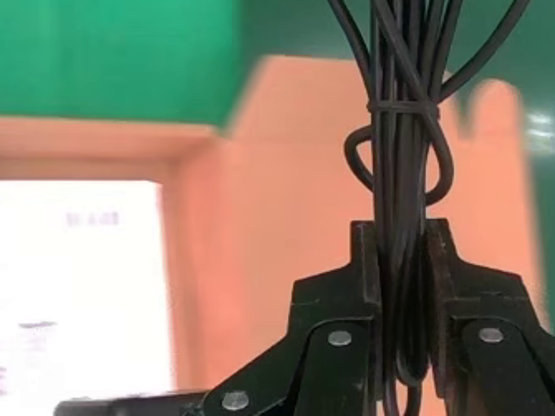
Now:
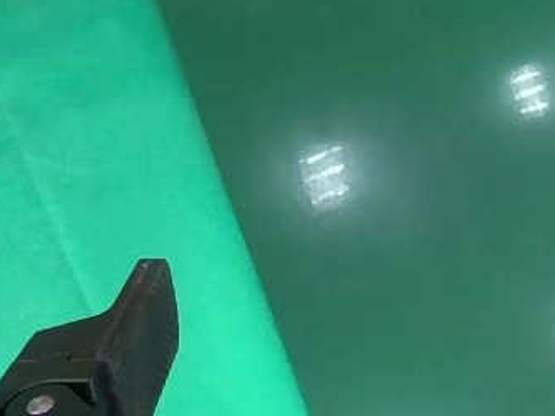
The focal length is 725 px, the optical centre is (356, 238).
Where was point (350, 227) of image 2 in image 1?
out of view
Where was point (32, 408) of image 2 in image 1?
on the gripper
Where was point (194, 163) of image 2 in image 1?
out of view
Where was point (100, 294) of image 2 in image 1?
out of view
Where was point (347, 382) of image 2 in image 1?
out of view
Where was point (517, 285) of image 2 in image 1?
out of view
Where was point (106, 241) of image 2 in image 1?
out of view
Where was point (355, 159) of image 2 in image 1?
out of view
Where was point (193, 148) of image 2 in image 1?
out of view
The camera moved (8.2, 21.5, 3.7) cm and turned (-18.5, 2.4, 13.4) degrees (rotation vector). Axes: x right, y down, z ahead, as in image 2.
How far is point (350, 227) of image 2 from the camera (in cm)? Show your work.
Same point in image 1: out of view, so can't triangulate
Depth ~ 51.6 cm
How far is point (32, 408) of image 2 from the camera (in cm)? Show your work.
Same point in image 1: it moves with the camera, so can't triangulate
Depth ~ 9.9 cm
